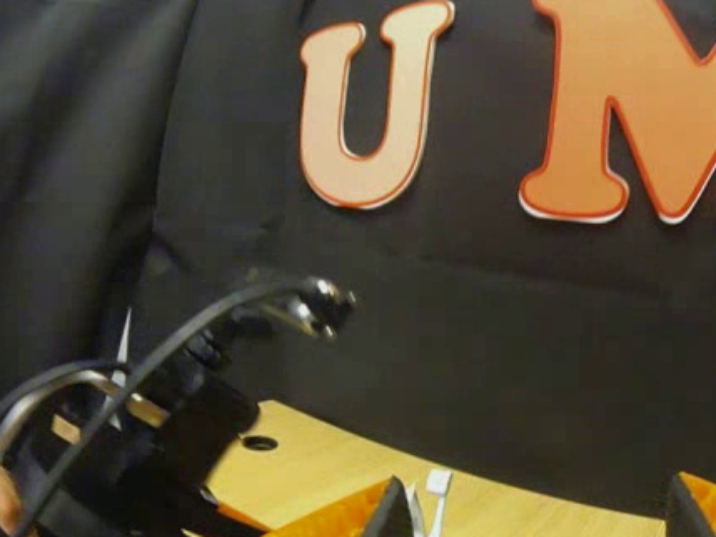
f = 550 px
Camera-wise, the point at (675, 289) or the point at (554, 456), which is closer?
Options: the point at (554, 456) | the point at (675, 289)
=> the point at (675, 289)
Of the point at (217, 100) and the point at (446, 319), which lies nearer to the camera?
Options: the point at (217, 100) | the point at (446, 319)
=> the point at (446, 319)
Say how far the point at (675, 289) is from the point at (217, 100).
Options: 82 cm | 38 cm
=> 82 cm
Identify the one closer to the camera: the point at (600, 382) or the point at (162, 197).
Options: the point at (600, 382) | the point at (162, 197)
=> the point at (600, 382)
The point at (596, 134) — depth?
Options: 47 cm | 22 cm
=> 47 cm
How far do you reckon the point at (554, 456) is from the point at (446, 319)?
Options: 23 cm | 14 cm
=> 23 cm
